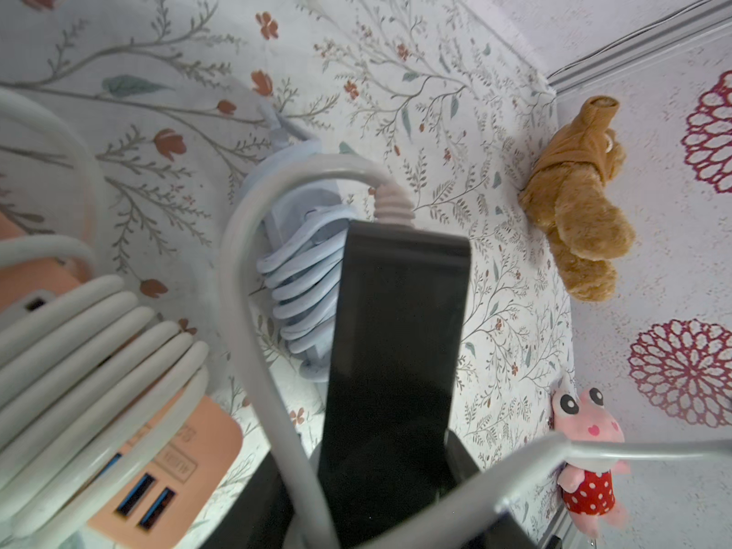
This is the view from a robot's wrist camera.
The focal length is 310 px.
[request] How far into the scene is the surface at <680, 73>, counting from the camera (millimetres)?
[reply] 511 mm.
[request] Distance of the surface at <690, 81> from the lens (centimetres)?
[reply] 50.3 cm.
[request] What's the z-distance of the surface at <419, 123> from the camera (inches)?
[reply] 11.4 in.
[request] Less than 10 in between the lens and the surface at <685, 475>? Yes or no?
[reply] No.
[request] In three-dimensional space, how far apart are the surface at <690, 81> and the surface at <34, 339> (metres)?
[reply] 0.831 m.
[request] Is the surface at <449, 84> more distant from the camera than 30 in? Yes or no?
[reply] No.
